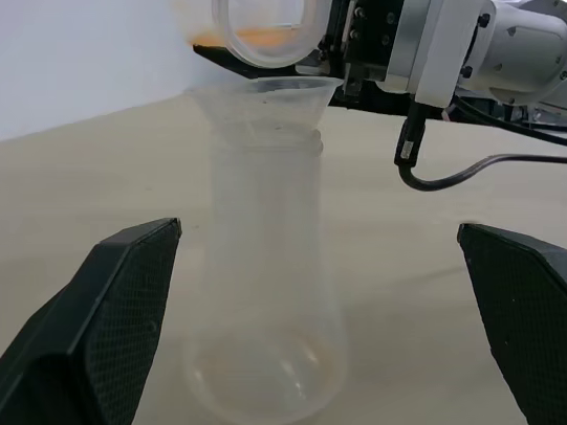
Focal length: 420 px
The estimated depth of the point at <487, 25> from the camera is 7 in.
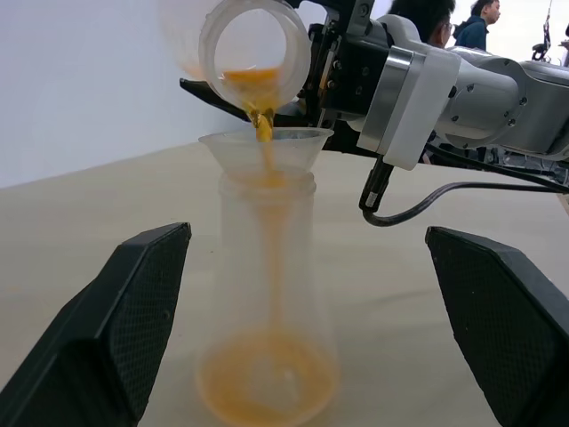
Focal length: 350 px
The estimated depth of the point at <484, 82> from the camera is 7 in.
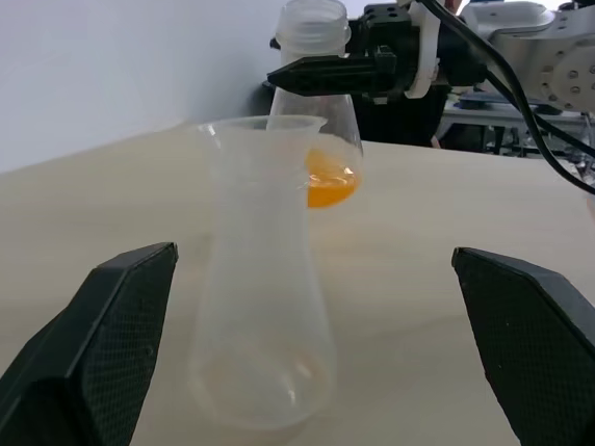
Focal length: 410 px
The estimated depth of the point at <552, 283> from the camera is 3 in.
